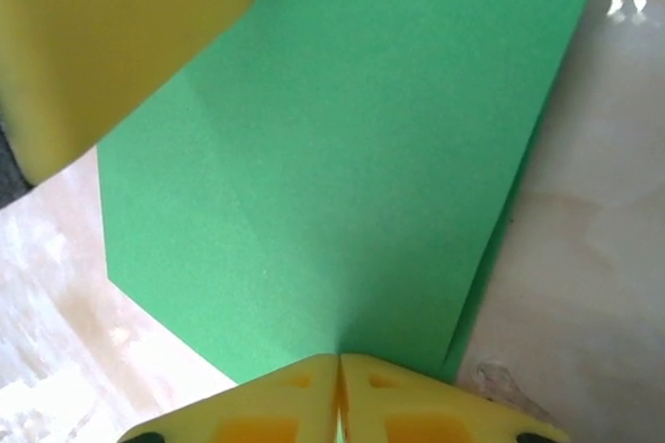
Looking at this frame, how far are the fingertips from the green sheet located at [306, 197] (cm)? Leave out the unit.

3.5

